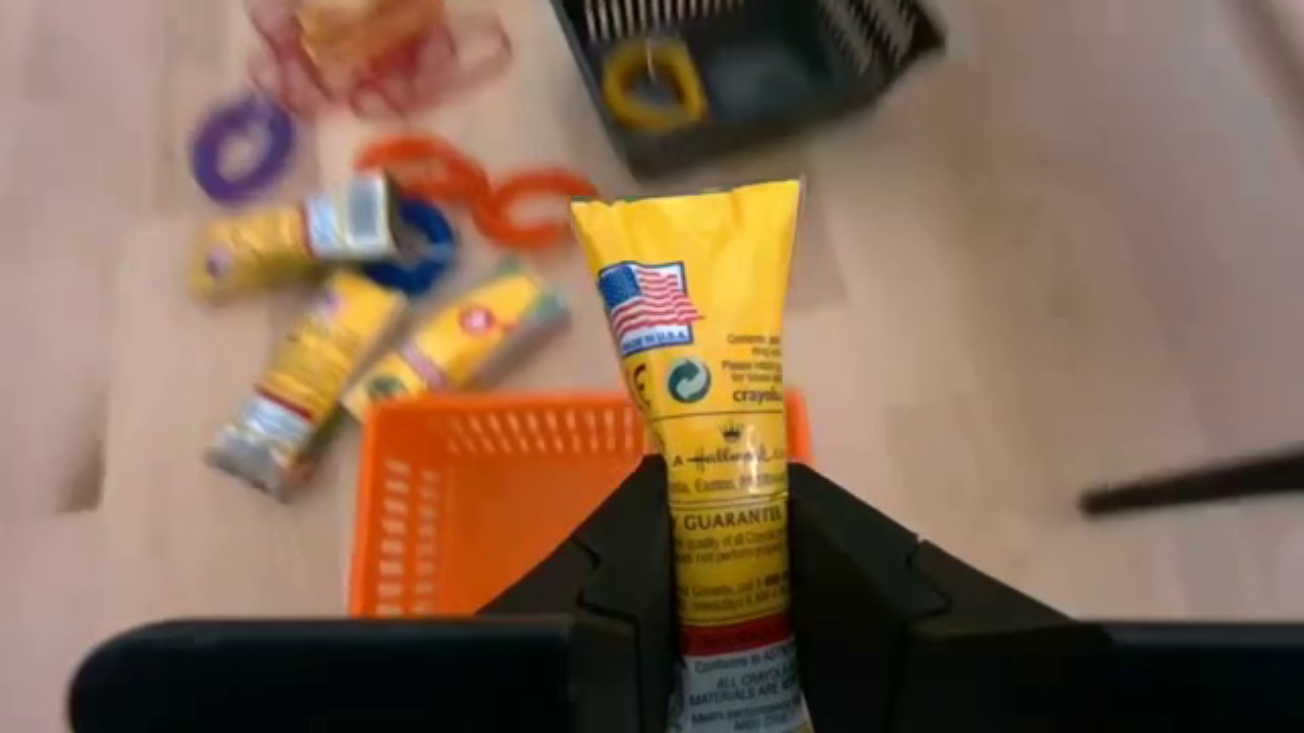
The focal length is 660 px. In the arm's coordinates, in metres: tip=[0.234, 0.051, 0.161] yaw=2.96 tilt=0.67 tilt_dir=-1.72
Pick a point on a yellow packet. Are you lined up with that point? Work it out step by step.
Yellow packet: pixel (701, 349)
Where the gripper would land if lowered vertically: (720, 481)
Error right in the picture: about -0.004 m
Error up in the picture: about 0.016 m
Picture right, in the arm's axes = (cos(yaw), sin(yaw)) = (cos(2.96), sin(2.96)) = (-0.984, 0.181)
Picture up, in the arm's axes = (-sin(yaw), cos(yaw)) = (-0.181, -0.984)
Move = error right * picture right + error up * picture up = -0.004 * (-0.984, 0.181) + 0.016 * (-0.181, -0.984) = (0.001, -0.016) m
Target = tip + move = (0.234, 0.051) + (0.001, -0.016) = (0.235, 0.035) m
Distance to move = sqrt(0.001^2 + (-0.016)^2) = 0.016 m
Lined up (within 0.02 m)? 0.016 < 0.02, so yes
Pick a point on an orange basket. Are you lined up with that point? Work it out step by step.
Orange basket: pixel (490, 508)
Where the gripper would land if lowered vertically: (720, 481)
Error right in the picture: about -0.083 m
Error up in the picture: about 0.013 m (measured in the arm's xy plane; from this camera angle, the point appears below the landing spot)
Picture right, in the arm's axes = (cos(yaw), sin(yaw)) = (cos(2.96), sin(2.96)) = (-0.984, 0.181)
Picture up, in the arm's axes = (-sin(yaw), cos(yaw)) = (-0.181, -0.984)
Move = error right * picture right + error up * picture up = -0.083 * (-0.984, 0.181) + 0.013 * (-0.181, -0.984) = (0.079, -0.028) m
Target = tip + move = (0.234, 0.051) + (0.079, -0.028) = (0.313, 0.023) m
Distance to move = sqrt(0.079^2 + (-0.028)^2) = 0.084 m
Lined up (within 0.02 m)? 0.084 >= 0.02, so no
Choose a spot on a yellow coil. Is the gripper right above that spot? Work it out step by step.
Yellow coil: pixel (657, 76)
Where the gripper would land if lowered vertically: (720, 481)
Error right in the picture: about -0.015 m
Error up in the picture: about 0.226 m
Picture right, in the arm's axes = (cos(yaw), sin(yaw)) = (cos(2.96), sin(2.96)) = (-0.984, 0.181)
Picture up, in the arm's axes = (-sin(yaw), cos(yaw)) = (-0.181, -0.984)
Move = error right * picture right + error up * picture up = -0.015 * (-0.984, 0.181) + 0.226 * (-0.181, -0.984) = (-0.026, -0.225) m
Target = tip + move = (0.234, 0.051) + (-0.026, -0.225) = (0.208, -0.174) m
Distance to move = sqrt((-0.026)^2 + (-0.225)^2) = 0.226 m
Lined up (within 0.02 m)? 0.226 >= 0.02, so no
